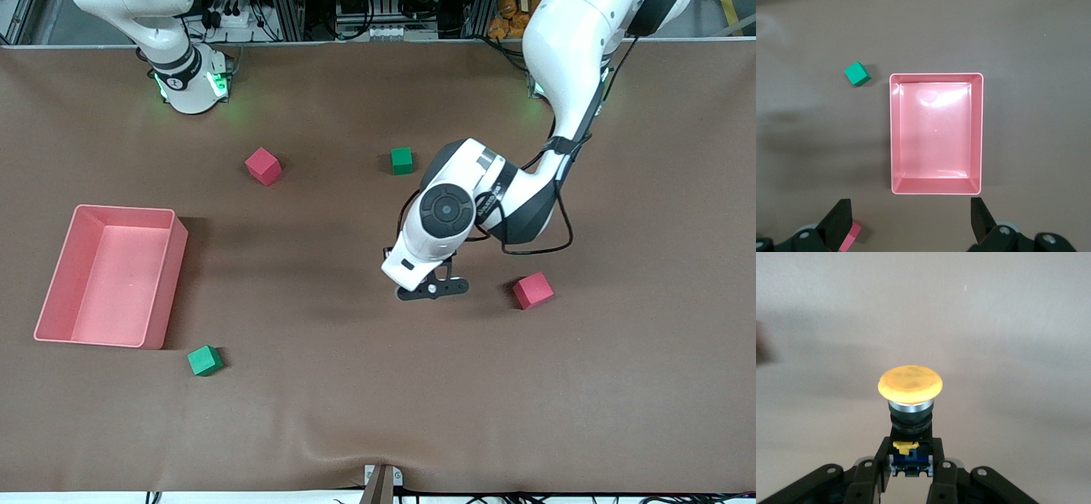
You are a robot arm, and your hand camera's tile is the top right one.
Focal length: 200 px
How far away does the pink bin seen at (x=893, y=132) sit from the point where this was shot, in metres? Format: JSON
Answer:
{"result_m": 0.56}
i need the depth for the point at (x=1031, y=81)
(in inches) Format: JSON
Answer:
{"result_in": 24}
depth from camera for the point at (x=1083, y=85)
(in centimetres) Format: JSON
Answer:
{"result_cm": 60}
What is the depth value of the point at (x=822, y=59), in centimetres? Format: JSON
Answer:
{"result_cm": 62}
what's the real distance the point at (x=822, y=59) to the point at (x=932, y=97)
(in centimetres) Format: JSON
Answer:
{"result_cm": 36}
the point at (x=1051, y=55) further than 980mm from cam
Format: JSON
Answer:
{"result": false}
